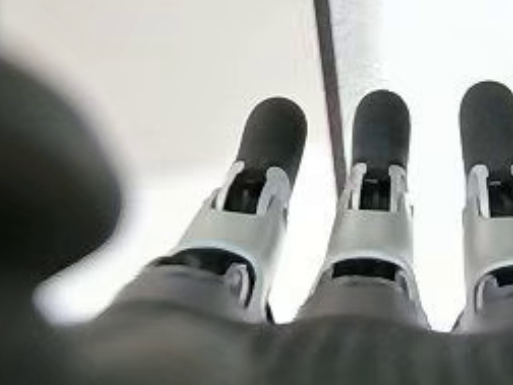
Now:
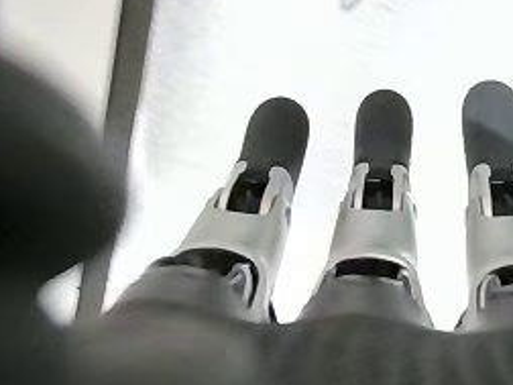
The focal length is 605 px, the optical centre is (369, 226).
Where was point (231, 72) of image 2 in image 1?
[414, 115]
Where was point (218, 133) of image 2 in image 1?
[418, 173]
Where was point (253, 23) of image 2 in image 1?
[422, 65]
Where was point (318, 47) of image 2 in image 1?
[489, 63]
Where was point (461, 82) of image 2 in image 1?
out of view
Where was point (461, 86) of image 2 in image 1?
out of view
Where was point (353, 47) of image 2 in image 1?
out of view
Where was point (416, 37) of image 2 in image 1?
out of view
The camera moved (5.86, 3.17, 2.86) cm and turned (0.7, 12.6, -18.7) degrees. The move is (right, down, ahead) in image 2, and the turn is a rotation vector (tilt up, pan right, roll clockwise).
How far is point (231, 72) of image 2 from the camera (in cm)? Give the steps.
In image 1: (414, 115)
Lens distortion: small
With the camera's turn undone = (414, 115) rotated by (-0.7, -12.6, 18.7) degrees = (315, 121)
Shift in x = 315 − 231 = 84 px
Pixels from centre = 315 − 369 = -54 px
Depth = (focal length × move right − pixels from centre × move ahead) / shift = (605 × 5.86 − (-54) × 2.86) / 84 = (3545.3 − (-154.44)) / 84 = 3699.74 / 84 = 44.0 cm
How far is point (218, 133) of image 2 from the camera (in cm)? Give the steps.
In image 1: (418, 173)
Lens distortion: small
With the camera's turn undone = (418, 173) rotated by (-0.7, -12.6, 18.7) degrees = (300, 177)
Shift in x = 300 − 218 = 82 px
Pixels from centre = 300 − 369 = -69 px
Depth = (focal length × move right − pixels from centre × move ahead) / shift = (605 × 5.86 − (-69) × 2.86) / 82 = (3545.3 − (-197.34)) / 82 = 3742.64 / 82 = 45.6 cm
